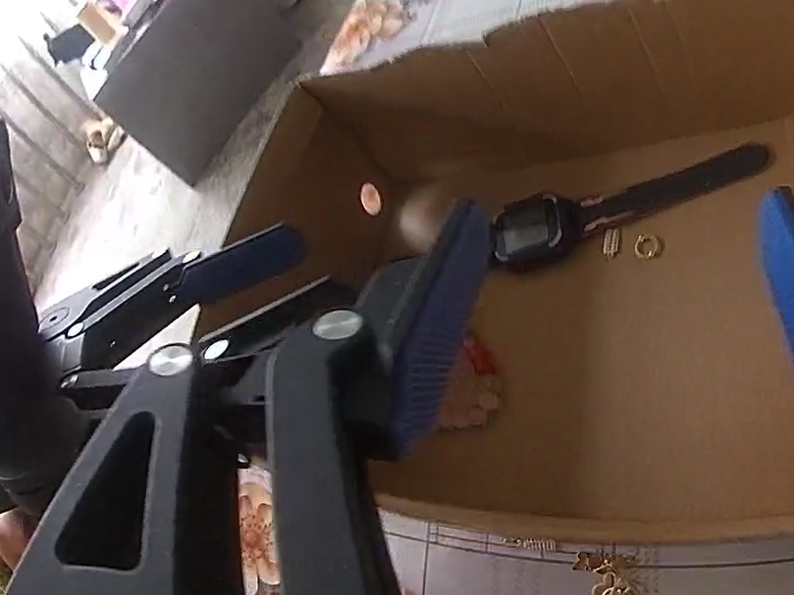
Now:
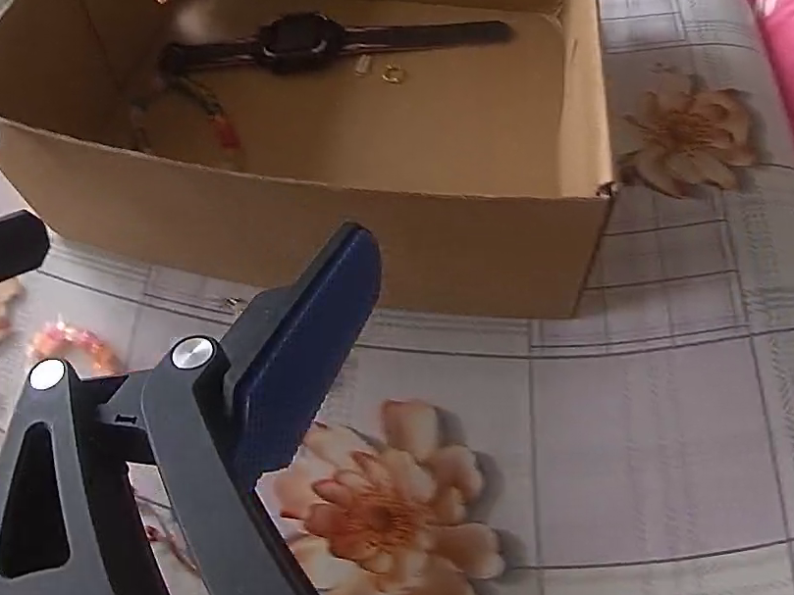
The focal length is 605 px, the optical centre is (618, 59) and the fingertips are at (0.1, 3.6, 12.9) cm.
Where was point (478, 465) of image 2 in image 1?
out of view
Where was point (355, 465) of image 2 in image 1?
out of view
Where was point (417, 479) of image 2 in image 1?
out of view
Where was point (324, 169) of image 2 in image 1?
[594, 382]
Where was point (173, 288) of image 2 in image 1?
[457, 526]
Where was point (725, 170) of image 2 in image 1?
out of view
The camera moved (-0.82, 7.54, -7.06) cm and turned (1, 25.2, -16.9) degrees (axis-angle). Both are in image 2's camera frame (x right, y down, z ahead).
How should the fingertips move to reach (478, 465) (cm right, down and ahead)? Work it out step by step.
Same point in image 1: out of view, so can't triangulate
Depth ≈ 20.7 cm
Right of the camera ≈ -5.9 cm
Down from the camera ≈ 17.1 cm
From the fingertips = (right, down, depth) - fingertips = (-5.9, 17.1, 20.7) - (0.1, 3.6, 12.9) = (-6.0, 13.5, 7.8) cm
Between the fingers? no
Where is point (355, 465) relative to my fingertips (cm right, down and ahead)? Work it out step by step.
Same point in image 1: out of view, so can't triangulate
Depth ≈ 19.4 cm
Right of the camera ≈ -11.1 cm
Down from the camera ≈ 17.1 cm
From the fingertips = (right, down, depth) - fingertips = (-11.1, 17.1, 19.4) - (0.1, 3.6, 12.9) = (-11.2, 13.5, 6.5) cm
Between the fingers? no
